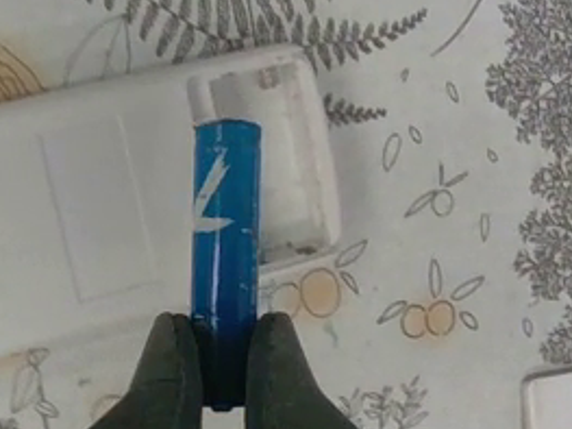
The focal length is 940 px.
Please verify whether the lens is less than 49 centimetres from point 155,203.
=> yes
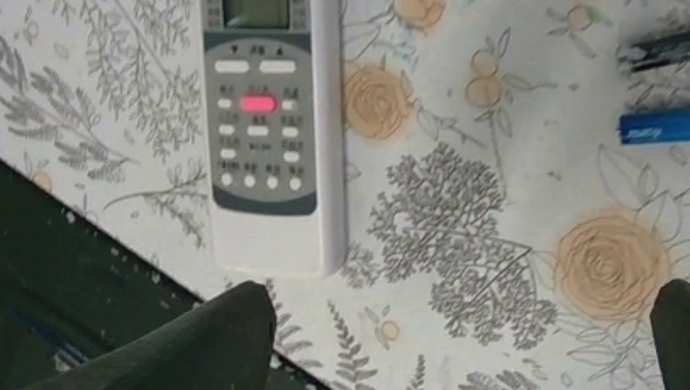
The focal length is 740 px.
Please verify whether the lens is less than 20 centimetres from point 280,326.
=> no
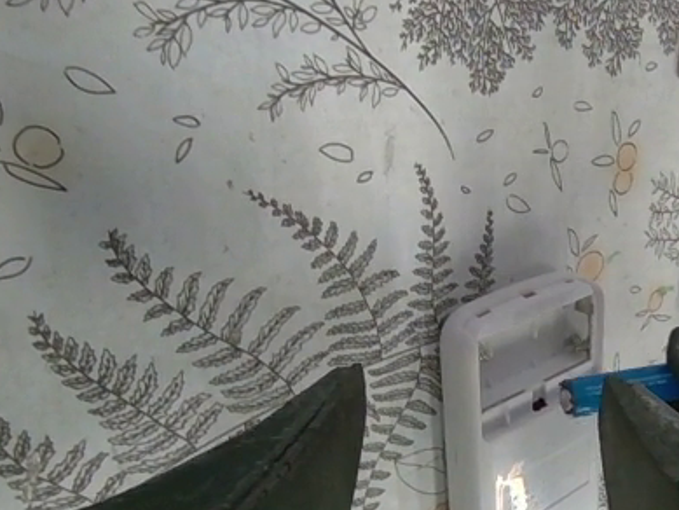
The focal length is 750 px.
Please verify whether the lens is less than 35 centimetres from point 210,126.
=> yes
